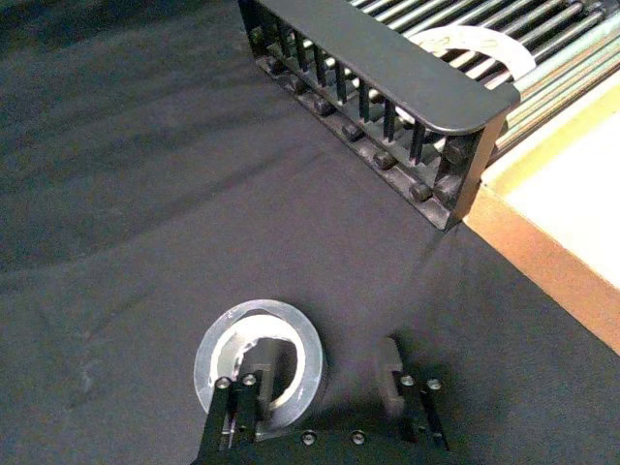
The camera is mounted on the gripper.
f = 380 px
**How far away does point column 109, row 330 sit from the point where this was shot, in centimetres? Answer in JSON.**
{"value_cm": 21.4}

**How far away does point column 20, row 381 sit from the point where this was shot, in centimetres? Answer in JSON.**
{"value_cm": 20.8}

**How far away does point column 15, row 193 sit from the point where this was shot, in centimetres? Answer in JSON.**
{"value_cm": 28.2}

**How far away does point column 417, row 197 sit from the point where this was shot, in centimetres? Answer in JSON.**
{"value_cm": 21.7}

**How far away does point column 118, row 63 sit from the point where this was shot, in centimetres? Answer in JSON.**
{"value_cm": 34.8}

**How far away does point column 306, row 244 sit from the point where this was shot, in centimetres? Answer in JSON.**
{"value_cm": 22.3}

